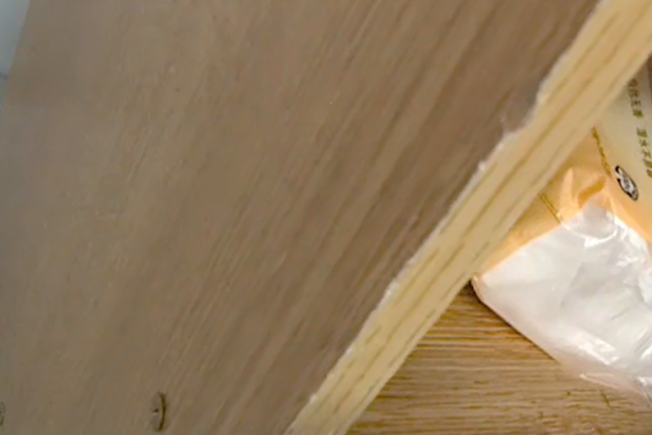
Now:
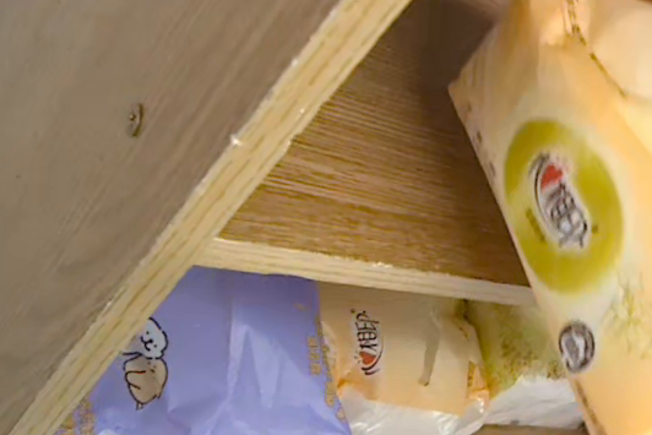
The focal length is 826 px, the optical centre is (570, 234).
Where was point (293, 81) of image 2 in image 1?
[316, 410]
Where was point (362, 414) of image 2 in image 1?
out of view
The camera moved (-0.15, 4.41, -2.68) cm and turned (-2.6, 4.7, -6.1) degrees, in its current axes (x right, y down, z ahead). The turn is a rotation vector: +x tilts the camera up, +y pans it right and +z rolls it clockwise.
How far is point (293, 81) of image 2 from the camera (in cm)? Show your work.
Match in image 1: (316, 410)
Lens distortion: small, but non-square pixels can throw off triangulation
Depth by eye: about 16.0 cm
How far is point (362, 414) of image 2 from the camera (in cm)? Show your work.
Match in image 1: out of view, so can't triangulate
Depth by eye: about 33.4 cm
